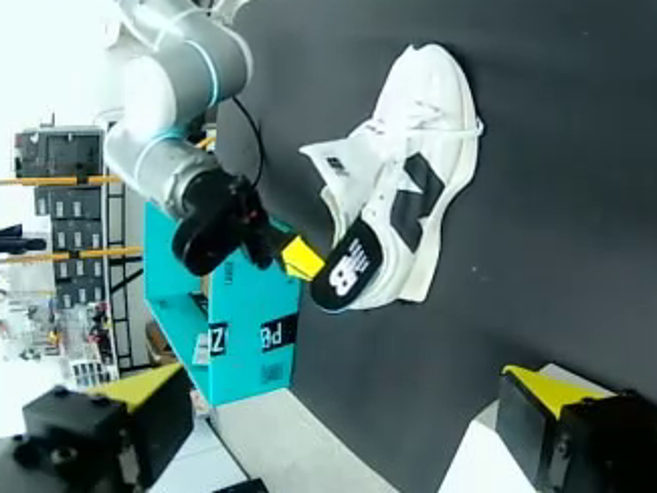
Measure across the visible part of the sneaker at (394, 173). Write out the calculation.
Physical size ≈ 24.3 cm
Edges: (389, 75), (402, 297)
Size in pixels = √((402 - 389)² + (297 - 75)²) = 222 px
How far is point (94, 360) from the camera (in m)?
3.080
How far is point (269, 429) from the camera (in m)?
2.454
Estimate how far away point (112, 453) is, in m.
0.062
